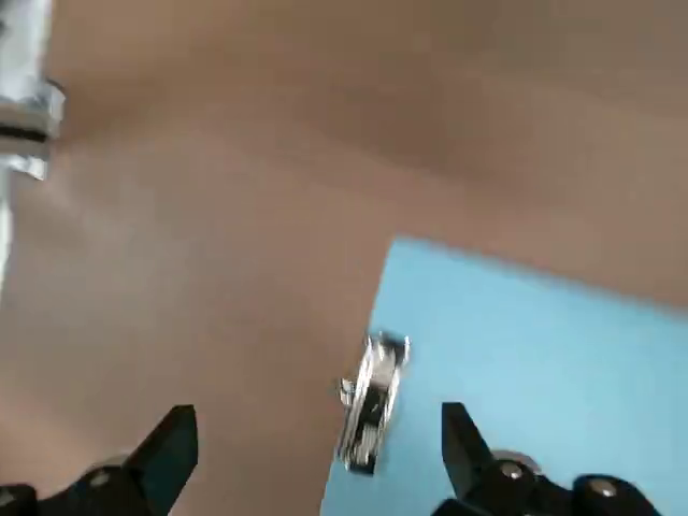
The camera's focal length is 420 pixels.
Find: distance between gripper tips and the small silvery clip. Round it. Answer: 14 cm
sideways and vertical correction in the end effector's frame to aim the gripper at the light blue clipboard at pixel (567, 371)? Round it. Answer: right: 14 cm, then down: 2 cm
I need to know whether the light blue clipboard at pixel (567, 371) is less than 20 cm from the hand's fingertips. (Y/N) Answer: Y
